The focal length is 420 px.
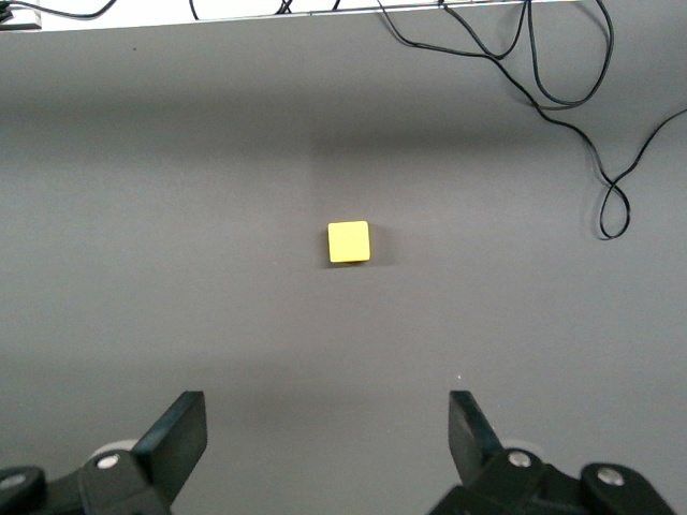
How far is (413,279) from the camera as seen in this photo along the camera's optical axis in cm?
56.8

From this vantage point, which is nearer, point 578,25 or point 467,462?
point 467,462

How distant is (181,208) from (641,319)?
64.6 centimetres

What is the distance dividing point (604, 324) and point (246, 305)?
490 millimetres

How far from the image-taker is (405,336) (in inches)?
22.50

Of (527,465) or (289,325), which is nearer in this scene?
(527,465)

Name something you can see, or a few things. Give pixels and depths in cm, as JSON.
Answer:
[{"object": "block", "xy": [349, 241], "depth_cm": 52.6}]

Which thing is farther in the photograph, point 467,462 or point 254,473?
point 254,473

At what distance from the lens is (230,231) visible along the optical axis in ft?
1.909

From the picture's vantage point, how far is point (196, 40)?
576mm

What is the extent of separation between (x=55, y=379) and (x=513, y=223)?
0.693 metres

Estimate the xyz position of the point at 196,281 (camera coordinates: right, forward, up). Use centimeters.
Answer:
(-21.2, 58.7, -3.2)

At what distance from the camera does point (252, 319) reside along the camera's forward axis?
1.917 feet

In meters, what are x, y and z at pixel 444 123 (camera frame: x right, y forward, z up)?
(0.133, 0.559, 0.182)

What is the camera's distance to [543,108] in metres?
0.550

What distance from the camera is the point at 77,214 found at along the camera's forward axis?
0.595 m

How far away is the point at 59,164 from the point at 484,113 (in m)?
0.604

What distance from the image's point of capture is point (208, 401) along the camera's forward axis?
0.592 m
